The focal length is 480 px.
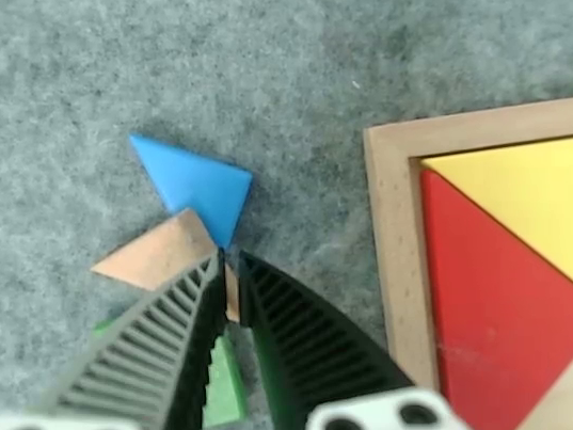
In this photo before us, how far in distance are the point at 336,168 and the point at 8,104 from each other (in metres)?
0.094

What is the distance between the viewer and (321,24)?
0.136 meters

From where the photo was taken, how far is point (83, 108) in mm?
134

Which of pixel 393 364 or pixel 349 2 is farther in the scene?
pixel 349 2

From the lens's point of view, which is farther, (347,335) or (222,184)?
(222,184)

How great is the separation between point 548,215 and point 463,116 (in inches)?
1.41

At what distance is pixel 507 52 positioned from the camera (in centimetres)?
14.0

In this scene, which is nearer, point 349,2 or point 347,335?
point 347,335

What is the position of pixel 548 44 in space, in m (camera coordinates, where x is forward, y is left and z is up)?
(0.140, -0.076, 0.049)

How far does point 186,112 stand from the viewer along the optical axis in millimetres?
136

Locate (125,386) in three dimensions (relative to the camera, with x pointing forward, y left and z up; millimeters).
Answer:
(80, 27, -28)

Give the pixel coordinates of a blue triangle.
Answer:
[193, 181]

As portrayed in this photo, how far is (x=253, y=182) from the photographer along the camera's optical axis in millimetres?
139

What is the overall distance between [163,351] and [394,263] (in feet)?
0.238

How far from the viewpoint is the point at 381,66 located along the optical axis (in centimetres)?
13.8

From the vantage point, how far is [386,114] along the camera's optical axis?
0.458ft

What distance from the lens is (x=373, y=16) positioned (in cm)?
13.6

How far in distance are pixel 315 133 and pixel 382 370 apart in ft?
0.244
